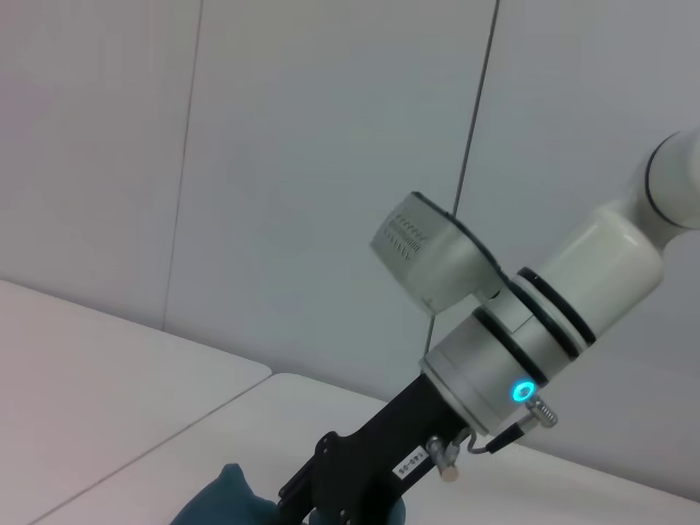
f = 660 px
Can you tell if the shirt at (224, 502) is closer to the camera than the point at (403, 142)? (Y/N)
Y.
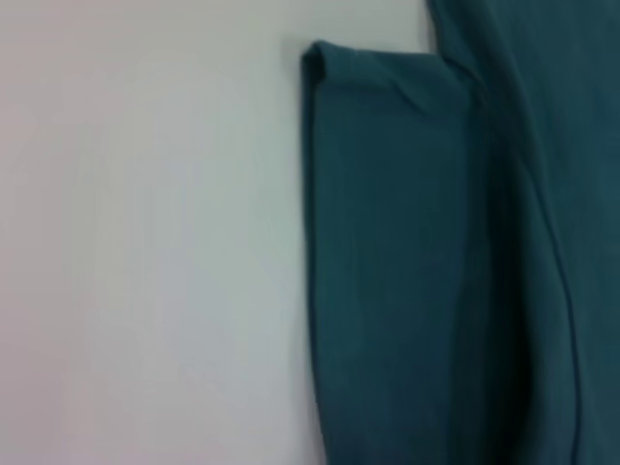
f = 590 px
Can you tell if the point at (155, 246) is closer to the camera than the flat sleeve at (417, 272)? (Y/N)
Y.
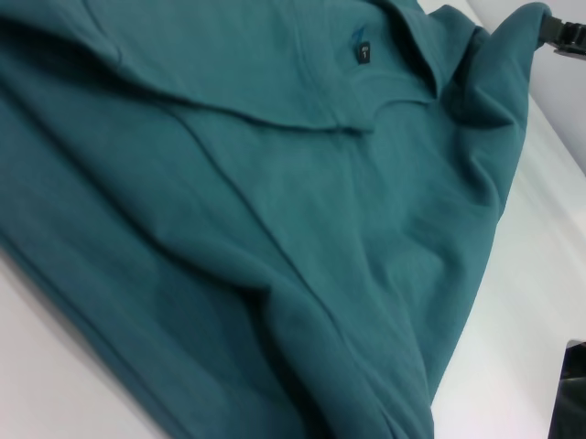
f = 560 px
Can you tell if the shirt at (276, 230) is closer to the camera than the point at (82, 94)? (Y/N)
N.
